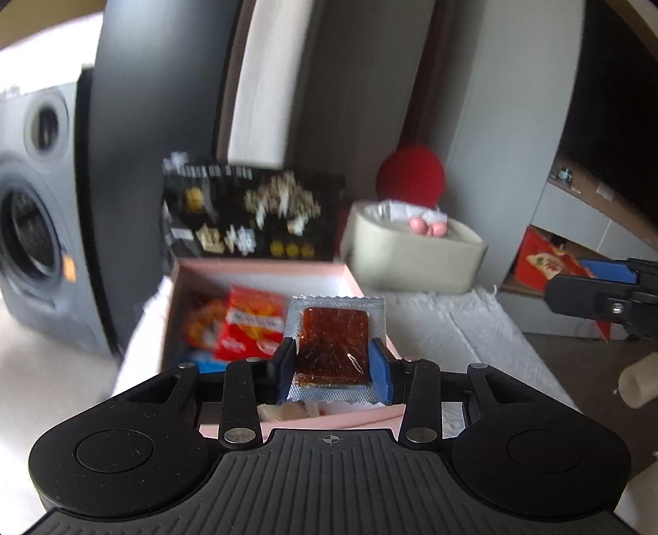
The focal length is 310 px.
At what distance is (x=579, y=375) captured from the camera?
3.829ft

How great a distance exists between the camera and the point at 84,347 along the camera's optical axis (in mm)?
734

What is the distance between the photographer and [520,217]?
3.385 feet

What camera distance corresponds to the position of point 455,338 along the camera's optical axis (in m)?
0.396

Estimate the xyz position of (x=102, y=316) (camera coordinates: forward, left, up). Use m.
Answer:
(0.682, 0.635, -0.124)

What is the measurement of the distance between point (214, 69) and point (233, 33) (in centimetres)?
7.2

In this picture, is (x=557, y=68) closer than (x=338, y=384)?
No

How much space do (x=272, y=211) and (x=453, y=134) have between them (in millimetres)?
802

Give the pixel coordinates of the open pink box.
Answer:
(263,270)

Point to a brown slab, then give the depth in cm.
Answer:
(333, 338), 15.6 cm

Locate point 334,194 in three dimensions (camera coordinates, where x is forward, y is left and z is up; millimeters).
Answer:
(392, -6, 101)

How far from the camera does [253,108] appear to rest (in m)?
0.400

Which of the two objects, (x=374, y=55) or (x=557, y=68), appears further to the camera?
(x=557, y=68)

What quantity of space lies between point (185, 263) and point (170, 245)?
0.086 meters

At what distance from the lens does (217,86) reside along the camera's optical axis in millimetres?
420

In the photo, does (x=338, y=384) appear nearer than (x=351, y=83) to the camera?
Yes

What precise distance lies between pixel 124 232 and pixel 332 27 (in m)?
0.698

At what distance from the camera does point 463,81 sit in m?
0.825

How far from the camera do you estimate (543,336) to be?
4.549 feet
